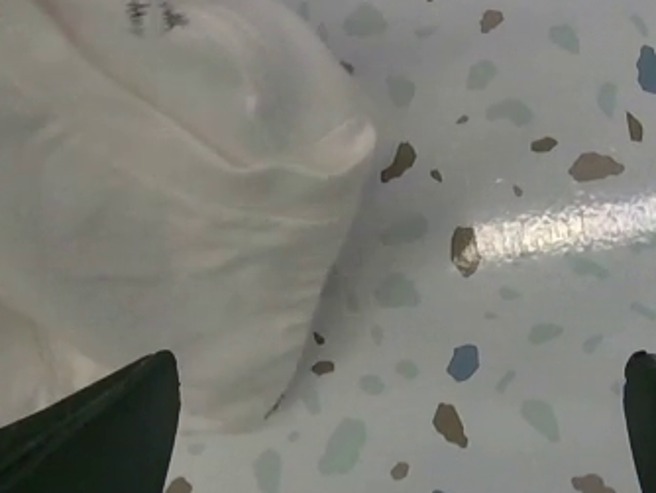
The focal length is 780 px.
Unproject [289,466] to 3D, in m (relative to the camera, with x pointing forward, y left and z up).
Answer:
(0.329, 0.016, -0.094)

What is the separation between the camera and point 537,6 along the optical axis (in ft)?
1.036

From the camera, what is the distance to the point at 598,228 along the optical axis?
29.7 centimetres

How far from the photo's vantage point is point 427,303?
1.040ft

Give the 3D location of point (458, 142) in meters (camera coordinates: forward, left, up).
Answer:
(0.320, -0.055, 0.043)

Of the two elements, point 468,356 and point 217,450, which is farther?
point 217,450

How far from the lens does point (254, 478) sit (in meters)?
0.333

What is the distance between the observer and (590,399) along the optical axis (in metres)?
0.291

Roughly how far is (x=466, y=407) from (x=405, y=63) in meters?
0.147

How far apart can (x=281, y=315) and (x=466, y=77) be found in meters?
0.129

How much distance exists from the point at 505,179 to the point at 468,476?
4.77 inches

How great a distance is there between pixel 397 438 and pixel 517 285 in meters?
0.080

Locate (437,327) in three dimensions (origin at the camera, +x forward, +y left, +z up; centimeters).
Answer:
(31.5, -4.5, -3.3)

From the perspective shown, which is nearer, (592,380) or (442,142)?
(592,380)

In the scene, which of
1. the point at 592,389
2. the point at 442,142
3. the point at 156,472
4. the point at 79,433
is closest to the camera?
the point at 79,433

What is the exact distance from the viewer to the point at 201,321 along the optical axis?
26.6 cm

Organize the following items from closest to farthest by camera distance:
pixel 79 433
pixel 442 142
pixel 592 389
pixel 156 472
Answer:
pixel 79 433
pixel 156 472
pixel 592 389
pixel 442 142

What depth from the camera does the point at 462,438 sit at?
306mm

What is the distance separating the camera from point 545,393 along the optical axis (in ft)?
0.974

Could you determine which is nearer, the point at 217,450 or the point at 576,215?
the point at 576,215

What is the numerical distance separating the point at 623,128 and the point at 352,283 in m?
0.127

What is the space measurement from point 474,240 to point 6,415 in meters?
0.208

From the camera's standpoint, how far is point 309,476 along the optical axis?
32.5cm
